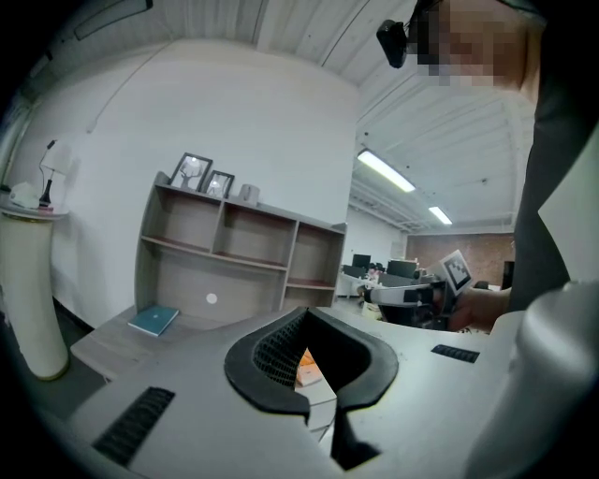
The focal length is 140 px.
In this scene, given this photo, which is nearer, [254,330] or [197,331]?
[254,330]

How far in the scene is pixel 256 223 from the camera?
25.82 inches

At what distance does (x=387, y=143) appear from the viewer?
5.462 ft

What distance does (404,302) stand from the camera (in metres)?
0.191

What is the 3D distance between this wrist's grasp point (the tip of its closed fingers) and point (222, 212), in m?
0.527

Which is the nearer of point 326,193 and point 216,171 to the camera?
point 216,171

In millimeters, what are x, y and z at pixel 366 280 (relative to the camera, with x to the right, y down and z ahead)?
(1453, 924, 2975)

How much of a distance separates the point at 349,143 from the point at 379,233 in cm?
417.4

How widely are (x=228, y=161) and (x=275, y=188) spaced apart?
27.7cm

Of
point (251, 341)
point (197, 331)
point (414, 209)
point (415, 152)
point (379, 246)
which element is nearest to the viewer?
point (251, 341)

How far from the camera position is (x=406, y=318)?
212 millimetres

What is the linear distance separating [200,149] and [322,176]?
681 millimetres

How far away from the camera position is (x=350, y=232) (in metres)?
3.959

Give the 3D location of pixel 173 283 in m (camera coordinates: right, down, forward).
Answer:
(-0.592, 0.205, 0.503)

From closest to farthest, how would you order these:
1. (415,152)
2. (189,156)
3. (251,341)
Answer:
(251,341) → (189,156) → (415,152)

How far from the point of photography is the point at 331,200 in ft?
2.665

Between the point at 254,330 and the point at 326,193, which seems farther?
the point at 326,193

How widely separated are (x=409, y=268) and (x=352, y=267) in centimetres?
151.6

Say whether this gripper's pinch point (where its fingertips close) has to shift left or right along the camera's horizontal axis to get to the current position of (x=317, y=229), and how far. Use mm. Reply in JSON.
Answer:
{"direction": "right", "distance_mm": 69}

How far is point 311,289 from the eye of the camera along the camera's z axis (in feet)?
2.442

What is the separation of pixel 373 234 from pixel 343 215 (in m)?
4.020

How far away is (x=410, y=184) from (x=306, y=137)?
200.2 centimetres

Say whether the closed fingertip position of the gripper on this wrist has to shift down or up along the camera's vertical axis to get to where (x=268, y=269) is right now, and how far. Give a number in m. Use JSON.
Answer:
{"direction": "down", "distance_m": 0.094}

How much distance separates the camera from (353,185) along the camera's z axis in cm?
292.2

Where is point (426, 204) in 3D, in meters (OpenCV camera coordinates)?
(2.972, -0.843, 2.697)

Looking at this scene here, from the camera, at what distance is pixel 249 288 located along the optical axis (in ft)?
2.074

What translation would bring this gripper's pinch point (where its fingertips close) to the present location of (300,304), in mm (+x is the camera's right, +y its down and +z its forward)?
(-15, 298, 611)
